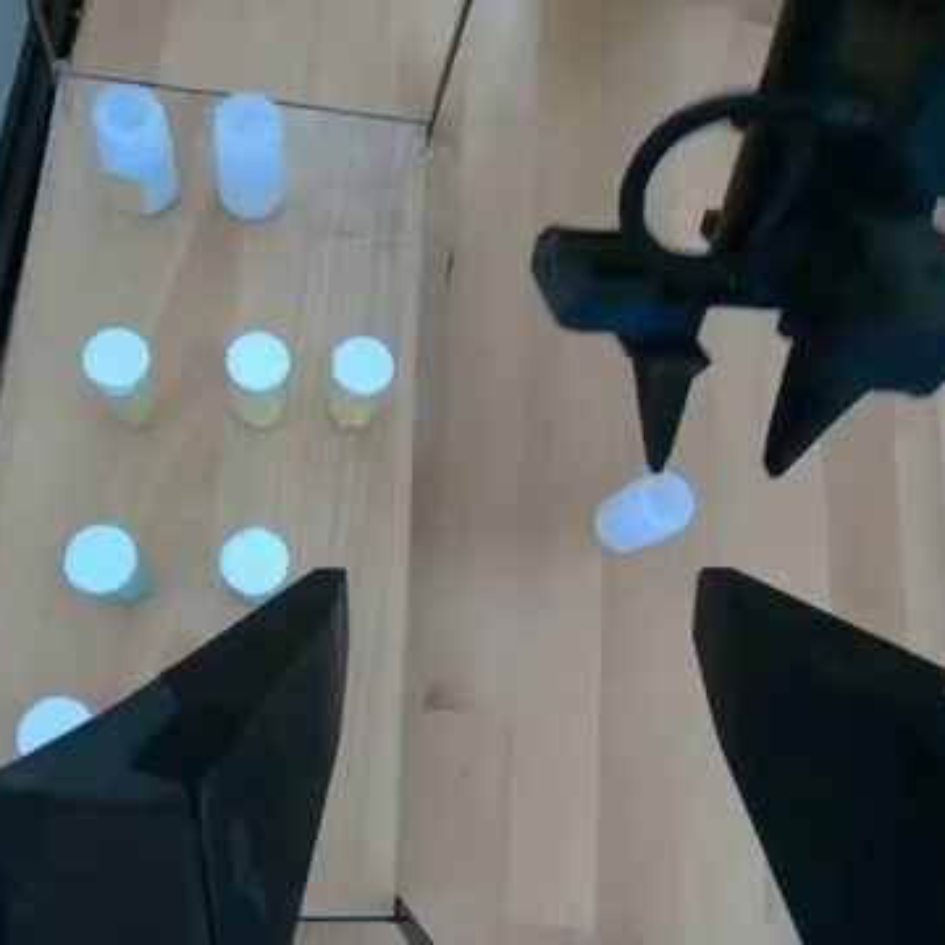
Were the photo reflected across its horizontal midline, where would the white cap at (255, 560) end up, left or right?
Answer: left
After applying np.flipud to the image, which would appear higher, the white cap at (255, 560) or the white bottle at (250, 132)?
Answer: the white cap
If someone wants to set a spoon beside the white bottle at (250, 132) on the side opposite the gripper, which side, left or right, in the camera's view should they use?
Answer: left
Which of the white bottle at (250, 132) or the white cap at (255, 560) survives longer if the picture is cropped upward from its bottom?
Answer: the white bottle
